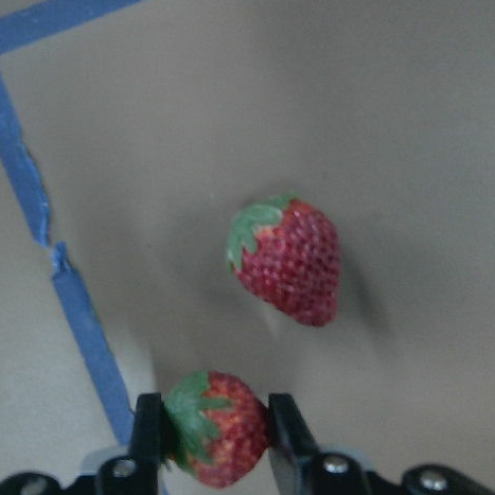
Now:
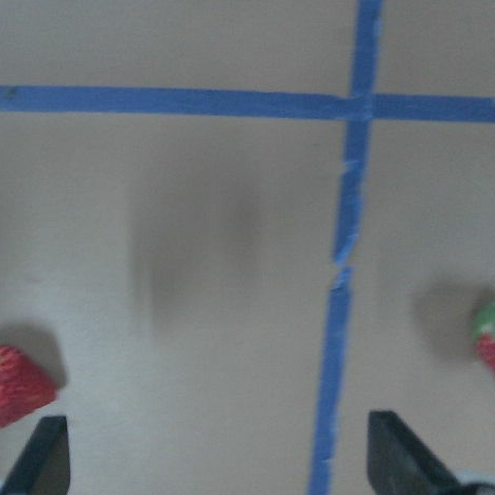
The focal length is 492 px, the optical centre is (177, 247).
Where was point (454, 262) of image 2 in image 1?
[180, 183]
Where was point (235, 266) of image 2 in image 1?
out of view
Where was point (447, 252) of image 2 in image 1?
[166, 175]
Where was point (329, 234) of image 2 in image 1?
[15, 215]
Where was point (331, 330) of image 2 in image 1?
[76, 322]
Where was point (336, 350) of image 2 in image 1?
[94, 342]
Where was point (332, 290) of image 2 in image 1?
[55, 277]
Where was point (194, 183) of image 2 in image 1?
out of view
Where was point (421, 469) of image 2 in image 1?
on the gripper
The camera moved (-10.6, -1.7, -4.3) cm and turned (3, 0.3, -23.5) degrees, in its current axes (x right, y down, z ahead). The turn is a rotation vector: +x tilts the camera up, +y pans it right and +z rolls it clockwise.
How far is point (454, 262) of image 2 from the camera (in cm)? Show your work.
In image 1: (180, 183)
Lens distortion: small
Without the rotation = (180, 183) rotated by (-3, -0.3, 23.5) degrees = (197, 214)
Shift in x = 197 − 454 = -257 px
Pixels from centre = 197 − 177 = 20 px
Depth = (focal length × move right − pixels from centre × move ahead) / shift = (492 × (-10.6) − 20 × (-4.3)) / (-257) = (-5215.2 − (-86)) / (-257) = -5129.2 / (-257) = 20.0 cm
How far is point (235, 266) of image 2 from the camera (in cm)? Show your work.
In image 1: out of view, so can't triangulate
Estimated depth ≈ 20.0 cm
